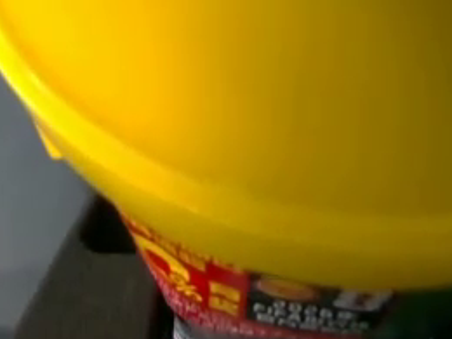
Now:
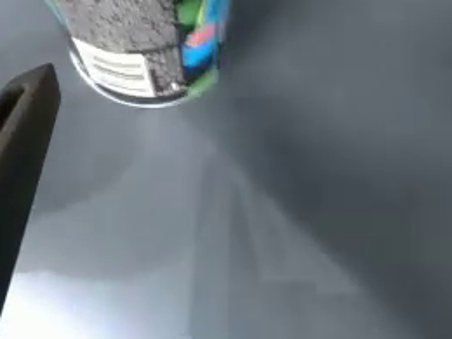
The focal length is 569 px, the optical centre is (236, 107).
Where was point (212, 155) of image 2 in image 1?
out of view
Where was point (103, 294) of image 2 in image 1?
out of view
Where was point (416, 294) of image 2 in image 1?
out of view
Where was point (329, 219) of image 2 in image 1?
out of view
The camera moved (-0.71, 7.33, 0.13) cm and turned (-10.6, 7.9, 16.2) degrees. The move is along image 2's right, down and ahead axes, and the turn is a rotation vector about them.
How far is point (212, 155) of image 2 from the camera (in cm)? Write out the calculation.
Match in image 1: out of view, so can't triangulate
Depth ~ 20.7 cm
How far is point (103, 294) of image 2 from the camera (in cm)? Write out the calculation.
Match in image 1: out of view, so can't triangulate
Depth ~ 18.7 cm
